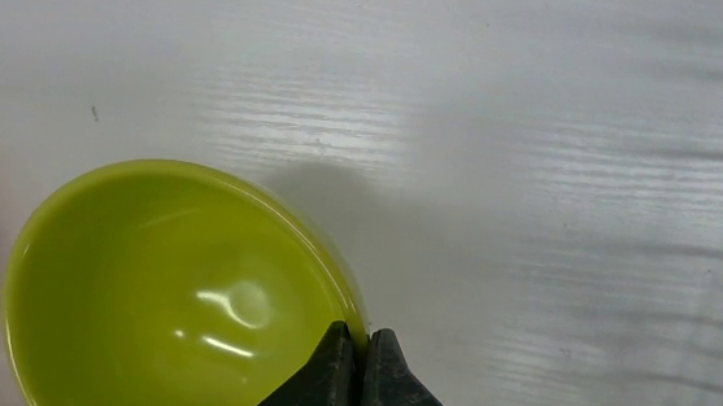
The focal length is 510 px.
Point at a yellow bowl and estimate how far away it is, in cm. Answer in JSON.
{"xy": [169, 295], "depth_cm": 17.4}
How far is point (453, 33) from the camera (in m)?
0.196
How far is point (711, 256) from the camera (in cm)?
20.7
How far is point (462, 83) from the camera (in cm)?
20.0
